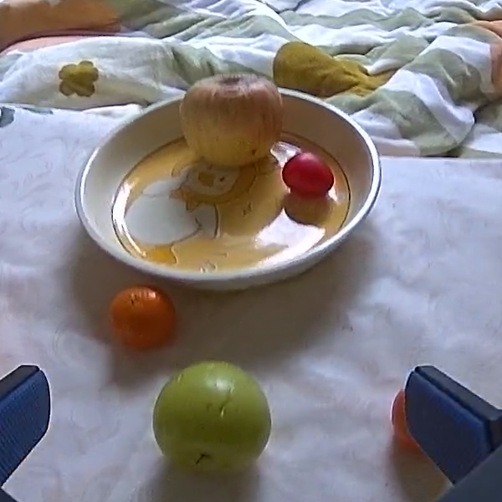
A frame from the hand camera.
### In the real world, how wide is the green apple, in centimetres?
5.2 cm

### What's the range from the camera to the green apple, in centimetres?
26.0 cm

### From this vantage point, how far off is the small red fruit at (309,178), in centimetres?
40.2 cm

